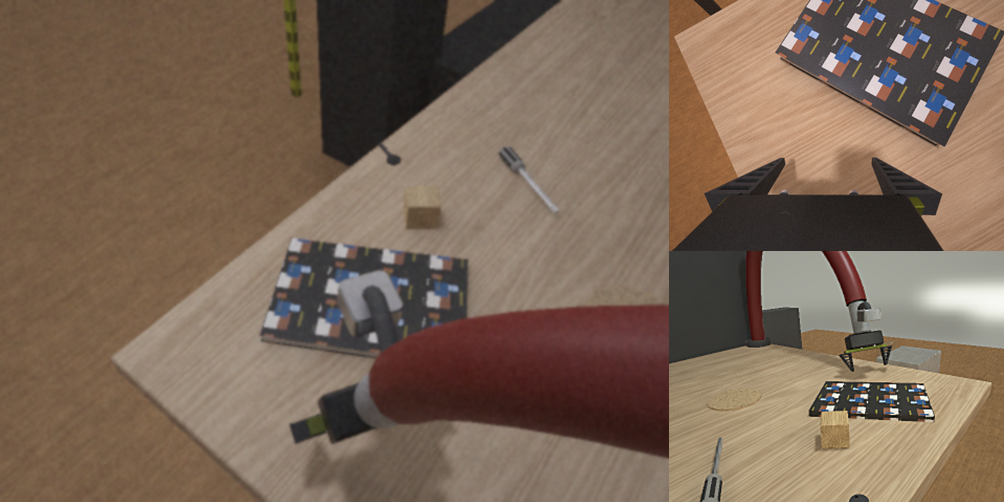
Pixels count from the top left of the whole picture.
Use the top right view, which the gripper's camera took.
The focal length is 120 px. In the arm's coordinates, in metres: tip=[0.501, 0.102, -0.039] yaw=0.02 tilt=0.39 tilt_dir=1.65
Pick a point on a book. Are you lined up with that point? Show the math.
Book: pixel (895, 58)
Going straight down, the gripper lands at: (830, 157)
Gap right in the picture ≈ 0.071 m
Gap up in the picture ≈ 0.104 m
Picture right, in the arm's axes = (cos(yaw), sin(yaw)) = (cos(0.02), sin(0.02)) = (1.000, 0.020)
Picture up, in the arm's axes = (-sin(yaw), cos(yaw)) = (-0.020, 1.000)
Move = gap right × picture right + gap up × picture up = 0.071 × (1.000, 0.020) + 0.104 × (-0.020, 1.000) = (0.069, 0.105) m
Goal = tip + move = (0.501, 0.102) + (0.069, 0.105) = (0.570, 0.207) m
Distance to move = √(0.069² + 0.105²) = 0.126 m
Lined up (within 0.02 m)? 0.126 ≥ 0.02, so no
